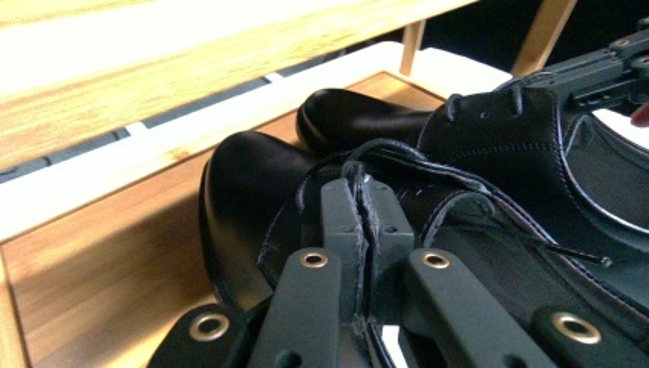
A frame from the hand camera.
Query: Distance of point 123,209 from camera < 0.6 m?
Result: yes
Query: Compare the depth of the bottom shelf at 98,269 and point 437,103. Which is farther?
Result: Point 437,103 is the farther one.
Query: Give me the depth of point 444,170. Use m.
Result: I'd say 0.131 m.
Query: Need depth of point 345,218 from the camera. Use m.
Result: About 0.084 m from the camera.
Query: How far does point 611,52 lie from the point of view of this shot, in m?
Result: About 0.177 m.
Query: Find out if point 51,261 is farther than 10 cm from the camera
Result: yes
